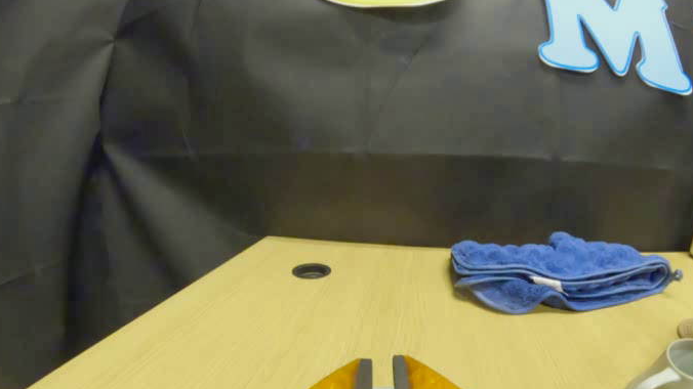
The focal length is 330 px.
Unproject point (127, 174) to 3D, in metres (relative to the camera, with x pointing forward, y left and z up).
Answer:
(0.582, 0.465, 0.057)

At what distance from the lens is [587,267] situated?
1.179 ft

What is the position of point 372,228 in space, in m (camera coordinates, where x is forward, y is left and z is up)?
(0.596, -0.047, -0.071)

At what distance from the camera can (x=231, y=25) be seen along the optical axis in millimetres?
521

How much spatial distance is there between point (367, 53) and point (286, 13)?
0.179 metres

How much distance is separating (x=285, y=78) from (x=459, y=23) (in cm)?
32.6

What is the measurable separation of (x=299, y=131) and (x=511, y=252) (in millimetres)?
409

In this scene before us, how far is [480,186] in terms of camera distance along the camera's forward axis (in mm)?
523

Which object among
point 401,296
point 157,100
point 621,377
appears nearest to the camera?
point 621,377

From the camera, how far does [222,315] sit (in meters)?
0.330

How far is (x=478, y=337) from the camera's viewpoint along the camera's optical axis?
0.941 feet

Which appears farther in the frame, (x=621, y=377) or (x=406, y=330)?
(x=406, y=330)

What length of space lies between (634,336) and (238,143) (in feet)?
2.250

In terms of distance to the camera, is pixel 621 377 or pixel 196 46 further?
pixel 196 46

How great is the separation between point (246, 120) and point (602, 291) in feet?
2.107

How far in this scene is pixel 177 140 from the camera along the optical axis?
1.903 ft

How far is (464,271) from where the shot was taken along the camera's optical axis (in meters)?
0.396

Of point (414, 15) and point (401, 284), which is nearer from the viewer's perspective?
point (401, 284)

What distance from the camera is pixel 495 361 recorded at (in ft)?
0.793

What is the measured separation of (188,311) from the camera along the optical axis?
1.089ft

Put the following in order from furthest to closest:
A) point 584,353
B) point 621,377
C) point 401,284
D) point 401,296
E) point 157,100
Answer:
point 157,100 > point 401,284 > point 401,296 > point 584,353 > point 621,377

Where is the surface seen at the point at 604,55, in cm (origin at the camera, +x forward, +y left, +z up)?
(41.6, -46.3, 31.2)

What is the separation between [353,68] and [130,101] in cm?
47.3
